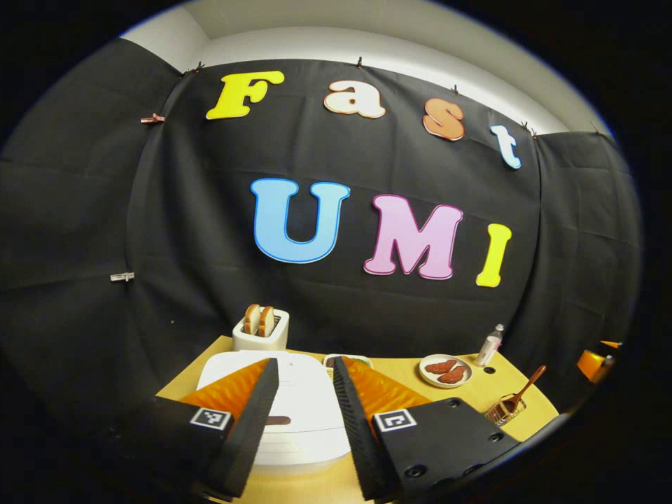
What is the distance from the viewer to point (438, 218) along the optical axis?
751mm

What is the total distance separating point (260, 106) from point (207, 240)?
2.072 ft

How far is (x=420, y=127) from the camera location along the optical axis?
70.8cm

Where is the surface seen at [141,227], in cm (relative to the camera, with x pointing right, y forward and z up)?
(-73.1, 61.1, 11.2)

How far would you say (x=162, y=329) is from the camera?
26.35 inches

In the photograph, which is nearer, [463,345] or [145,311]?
[145,311]

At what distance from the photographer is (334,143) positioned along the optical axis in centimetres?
70.7

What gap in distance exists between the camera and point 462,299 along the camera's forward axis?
787 mm

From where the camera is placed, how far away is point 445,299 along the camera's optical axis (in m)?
0.783

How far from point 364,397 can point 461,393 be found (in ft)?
2.152

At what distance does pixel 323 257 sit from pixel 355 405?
0.672 metres

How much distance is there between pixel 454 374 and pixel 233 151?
1.182 m

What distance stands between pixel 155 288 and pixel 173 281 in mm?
93

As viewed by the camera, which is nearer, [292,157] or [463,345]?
[292,157]

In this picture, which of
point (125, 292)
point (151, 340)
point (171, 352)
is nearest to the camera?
point (125, 292)

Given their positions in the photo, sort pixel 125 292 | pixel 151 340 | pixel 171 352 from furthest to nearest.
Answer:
1. pixel 171 352
2. pixel 151 340
3. pixel 125 292

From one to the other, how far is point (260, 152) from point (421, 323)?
0.933m

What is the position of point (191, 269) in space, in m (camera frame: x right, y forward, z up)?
(-0.528, 0.697, -0.071)

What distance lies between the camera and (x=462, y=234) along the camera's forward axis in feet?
2.497

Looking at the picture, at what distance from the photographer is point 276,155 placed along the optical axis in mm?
698

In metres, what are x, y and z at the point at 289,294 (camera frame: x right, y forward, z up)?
(-0.159, 0.748, -0.167)

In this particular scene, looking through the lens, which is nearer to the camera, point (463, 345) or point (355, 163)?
point (355, 163)

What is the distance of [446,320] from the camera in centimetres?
78.8
